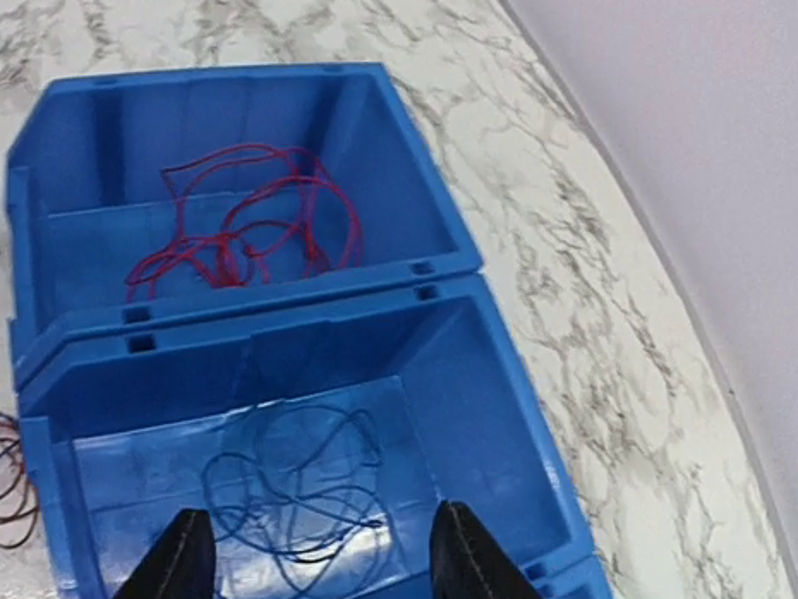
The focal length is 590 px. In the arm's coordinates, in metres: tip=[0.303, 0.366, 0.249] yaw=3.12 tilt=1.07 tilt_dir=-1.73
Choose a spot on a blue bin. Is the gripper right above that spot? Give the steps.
Blue bin: pixel (90, 206)
Spot straight below the gripper: (213, 573)
Offset right in the image ≈ -0.101 m
Offset up in the image ≈ 0.221 m
Image right, in the arm's axes = (cos(yaw), sin(yaw)) = (cos(3.12), sin(3.12)) = (-1.000, 0.022)
Image up, in the arm's axes = (-sin(yaw), cos(yaw)) = (-0.022, -1.000)
Move = offset right × image right + offset up × image up = -0.101 × (-1.000, 0.022) + 0.221 × (-0.022, -1.000) = (0.096, -0.223) m
Goal = tip + move = (0.303, 0.366) + (0.096, -0.223) = (0.399, 0.143) m
Distance to move = √(0.096² + (-0.223)²) = 0.243 m
Lined up (within 0.02 m)? 0.243 ≥ 0.02, so no
